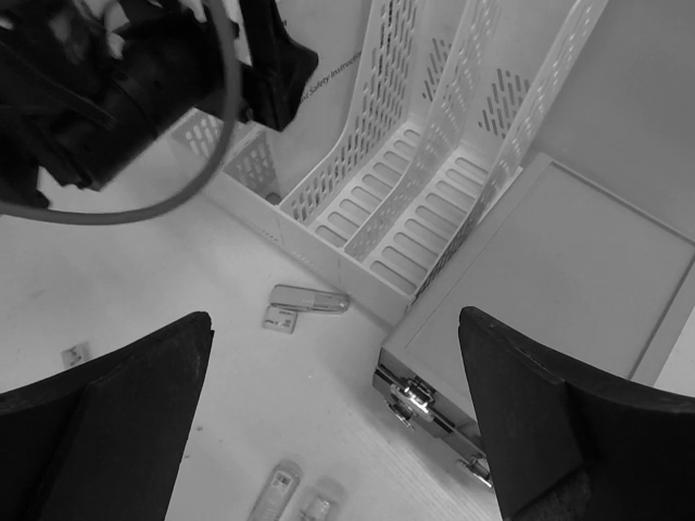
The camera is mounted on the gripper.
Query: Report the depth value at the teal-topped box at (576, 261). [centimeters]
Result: 33.2 centimetres
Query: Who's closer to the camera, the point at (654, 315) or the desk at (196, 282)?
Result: the point at (654, 315)
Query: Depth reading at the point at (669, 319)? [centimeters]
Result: 30.9 centimetres
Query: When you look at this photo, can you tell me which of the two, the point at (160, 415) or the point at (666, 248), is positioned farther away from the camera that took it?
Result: the point at (666, 248)
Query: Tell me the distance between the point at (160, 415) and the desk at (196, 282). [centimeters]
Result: 39.9 centimetres
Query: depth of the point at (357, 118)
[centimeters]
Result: 45.9 centimetres
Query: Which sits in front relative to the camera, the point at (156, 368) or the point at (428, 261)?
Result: the point at (156, 368)
